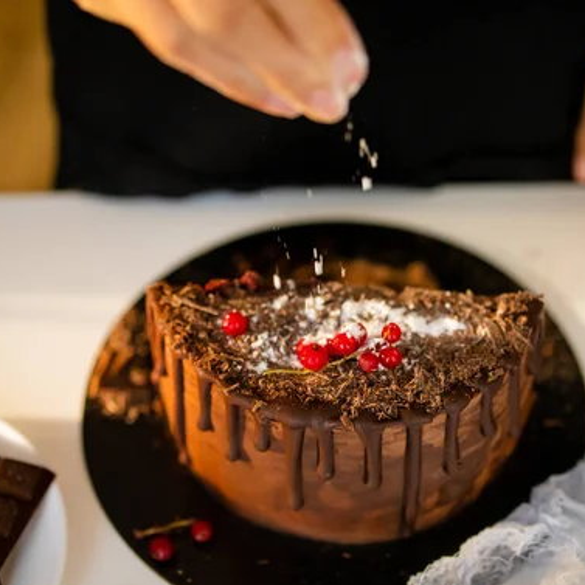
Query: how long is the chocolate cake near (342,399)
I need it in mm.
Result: 181 mm
